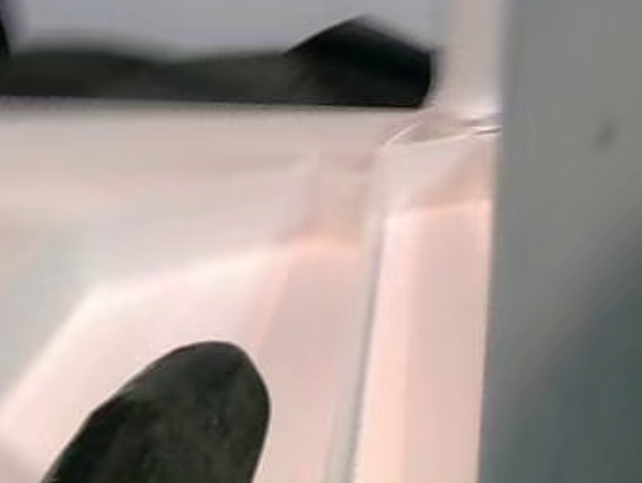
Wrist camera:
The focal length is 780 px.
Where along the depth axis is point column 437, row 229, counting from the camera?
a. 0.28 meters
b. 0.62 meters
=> a. 0.28 meters
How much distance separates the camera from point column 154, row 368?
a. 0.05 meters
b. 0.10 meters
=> b. 0.10 meters
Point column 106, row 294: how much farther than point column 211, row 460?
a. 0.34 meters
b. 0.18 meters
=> b. 0.18 meters
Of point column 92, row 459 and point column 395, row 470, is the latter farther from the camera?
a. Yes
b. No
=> a. Yes
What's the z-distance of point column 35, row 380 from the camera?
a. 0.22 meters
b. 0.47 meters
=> a. 0.22 meters
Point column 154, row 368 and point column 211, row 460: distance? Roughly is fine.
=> 0.02 meters.
